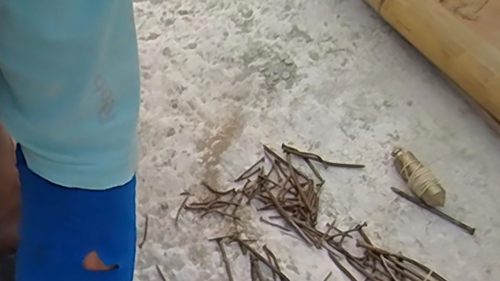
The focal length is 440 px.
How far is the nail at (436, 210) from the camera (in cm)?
49.4
